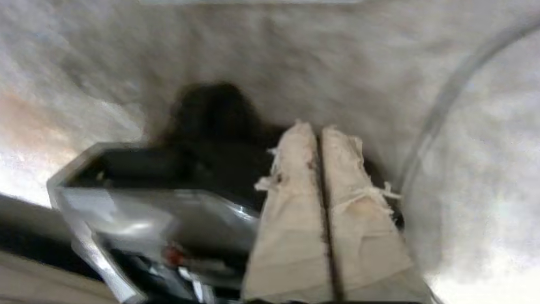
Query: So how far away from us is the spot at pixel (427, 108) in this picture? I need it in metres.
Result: Roughly 0.454 metres from the viewpoint.
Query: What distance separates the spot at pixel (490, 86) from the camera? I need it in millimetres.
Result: Roughly 410 millimetres from the viewpoint.
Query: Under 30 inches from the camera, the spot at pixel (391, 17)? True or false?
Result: True
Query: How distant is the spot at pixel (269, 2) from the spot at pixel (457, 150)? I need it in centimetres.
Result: That's roughly 33.0 centimetres.
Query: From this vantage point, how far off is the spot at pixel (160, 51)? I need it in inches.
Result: About 21.3 inches.
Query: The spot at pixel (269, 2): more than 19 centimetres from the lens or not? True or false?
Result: True
